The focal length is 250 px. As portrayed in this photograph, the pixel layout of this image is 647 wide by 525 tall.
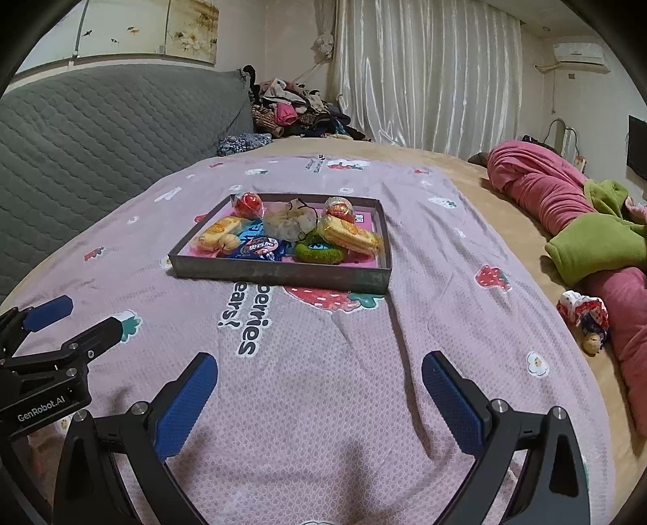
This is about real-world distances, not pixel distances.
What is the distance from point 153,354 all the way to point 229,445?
0.420ft

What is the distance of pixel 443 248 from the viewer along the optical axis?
36.5 cm

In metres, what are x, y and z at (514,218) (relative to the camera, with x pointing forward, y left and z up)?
(0.534, -0.552, 0.182)

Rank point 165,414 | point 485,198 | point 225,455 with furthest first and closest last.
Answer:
point 485,198
point 225,455
point 165,414

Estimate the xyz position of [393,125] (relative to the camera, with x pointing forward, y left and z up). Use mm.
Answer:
(2039, -714, 1563)

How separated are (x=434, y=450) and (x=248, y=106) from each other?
77.51 inches

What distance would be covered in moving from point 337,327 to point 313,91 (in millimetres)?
2602

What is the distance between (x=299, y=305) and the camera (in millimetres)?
271

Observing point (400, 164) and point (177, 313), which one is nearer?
point (177, 313)

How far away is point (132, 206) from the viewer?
1.682 ft

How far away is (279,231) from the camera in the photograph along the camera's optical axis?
0.342 m

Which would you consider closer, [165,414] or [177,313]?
[165,414]

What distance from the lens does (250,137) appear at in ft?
4.140

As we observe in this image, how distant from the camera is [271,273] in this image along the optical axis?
0.297m

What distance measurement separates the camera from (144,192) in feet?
1.948

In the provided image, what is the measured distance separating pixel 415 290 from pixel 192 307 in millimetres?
267

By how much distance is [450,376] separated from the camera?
86 mm

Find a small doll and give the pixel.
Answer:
(585, 318)
